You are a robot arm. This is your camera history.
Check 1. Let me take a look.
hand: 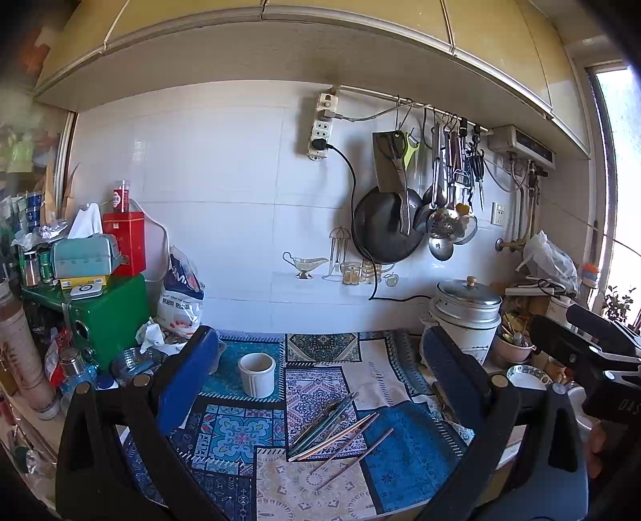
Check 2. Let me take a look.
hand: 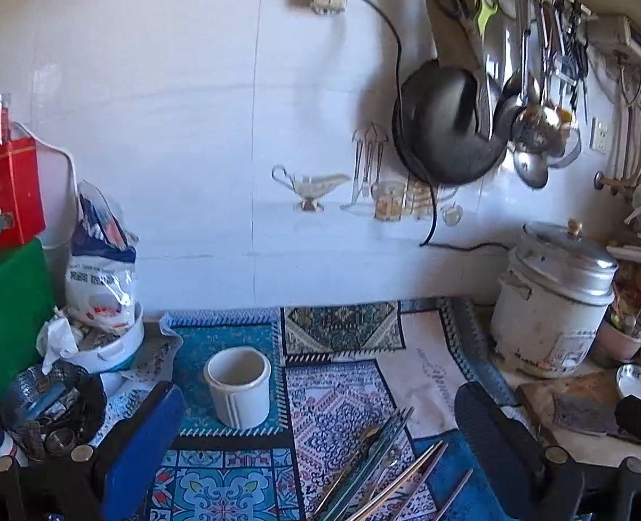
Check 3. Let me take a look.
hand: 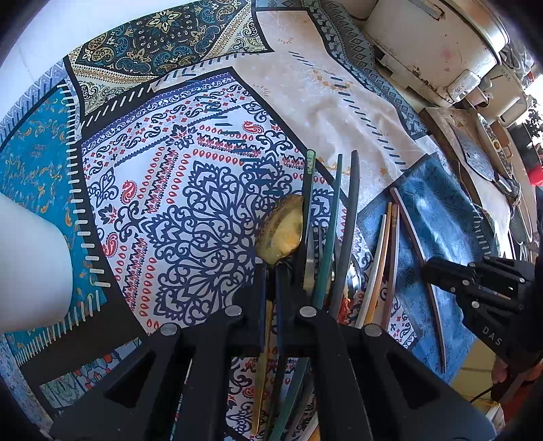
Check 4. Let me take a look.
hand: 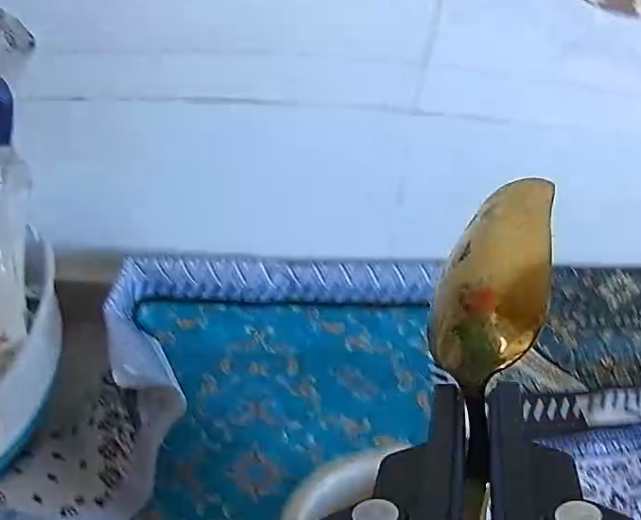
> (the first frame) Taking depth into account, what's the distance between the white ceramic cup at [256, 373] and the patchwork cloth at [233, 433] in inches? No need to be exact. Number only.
6
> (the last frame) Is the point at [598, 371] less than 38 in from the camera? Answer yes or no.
Yes
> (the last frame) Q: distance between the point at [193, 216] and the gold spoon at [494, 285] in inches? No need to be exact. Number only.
11
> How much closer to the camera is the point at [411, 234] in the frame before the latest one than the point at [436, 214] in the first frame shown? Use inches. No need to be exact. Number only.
19
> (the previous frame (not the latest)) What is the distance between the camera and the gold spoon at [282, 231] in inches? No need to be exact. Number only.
5
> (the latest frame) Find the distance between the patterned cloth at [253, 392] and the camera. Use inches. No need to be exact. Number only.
15
